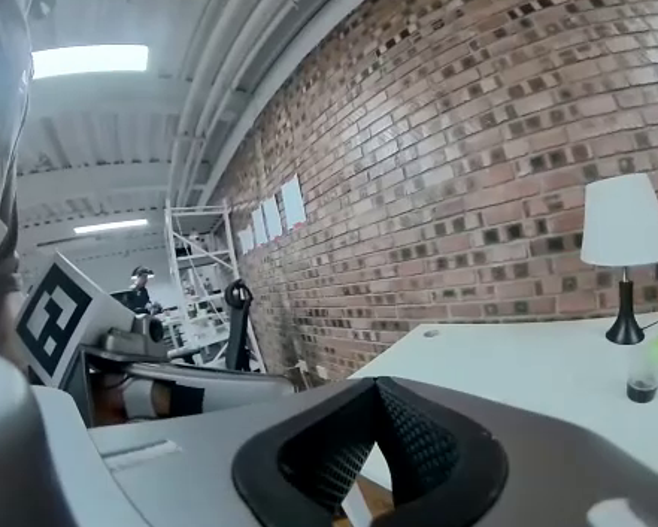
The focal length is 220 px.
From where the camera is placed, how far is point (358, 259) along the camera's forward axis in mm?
1024

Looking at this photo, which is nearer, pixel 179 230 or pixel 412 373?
pixel 412 373

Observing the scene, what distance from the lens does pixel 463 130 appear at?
581mm

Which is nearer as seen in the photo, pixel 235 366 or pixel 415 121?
pixel 415 121

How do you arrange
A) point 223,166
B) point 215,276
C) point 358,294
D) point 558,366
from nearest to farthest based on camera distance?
point 558,366 < point 358,294 < point 223,166 < point 215,276

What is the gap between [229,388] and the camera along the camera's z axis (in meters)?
0.12

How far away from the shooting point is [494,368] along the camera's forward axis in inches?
14.86

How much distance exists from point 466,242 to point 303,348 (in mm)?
1307

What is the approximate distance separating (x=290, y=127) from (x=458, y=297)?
135.4 centimetres

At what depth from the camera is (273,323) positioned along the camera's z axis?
187.4 cm

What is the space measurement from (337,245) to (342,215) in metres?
0.15

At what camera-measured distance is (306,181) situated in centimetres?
124.6

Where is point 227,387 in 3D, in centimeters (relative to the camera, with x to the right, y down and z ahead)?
(-6.0, 7.0, 11.8)

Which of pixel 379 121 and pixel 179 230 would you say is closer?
pixel 379 121

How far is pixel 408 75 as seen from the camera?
685 mm

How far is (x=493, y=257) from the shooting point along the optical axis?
577 millimetres

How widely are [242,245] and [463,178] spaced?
1.98 m

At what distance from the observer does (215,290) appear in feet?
8.75

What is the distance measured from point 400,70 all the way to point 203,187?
10.762 feet

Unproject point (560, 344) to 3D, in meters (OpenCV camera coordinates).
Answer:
(0.530, 0.194, 0.338)

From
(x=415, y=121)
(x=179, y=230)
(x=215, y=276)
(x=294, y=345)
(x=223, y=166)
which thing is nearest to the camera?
(x=415, y=121)

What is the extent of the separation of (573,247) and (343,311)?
3.309 feet

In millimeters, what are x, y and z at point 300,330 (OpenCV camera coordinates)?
(-205, 465, 1550)
